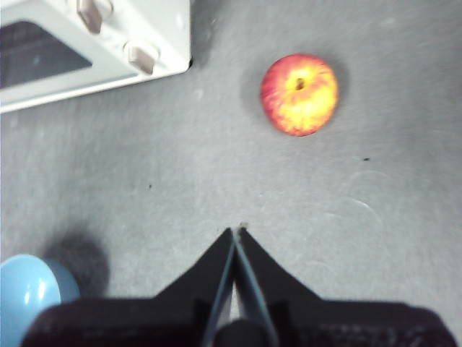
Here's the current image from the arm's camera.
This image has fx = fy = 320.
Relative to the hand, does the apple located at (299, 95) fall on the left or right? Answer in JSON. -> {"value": "right"}
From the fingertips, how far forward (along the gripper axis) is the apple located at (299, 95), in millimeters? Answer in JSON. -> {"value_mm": 188}
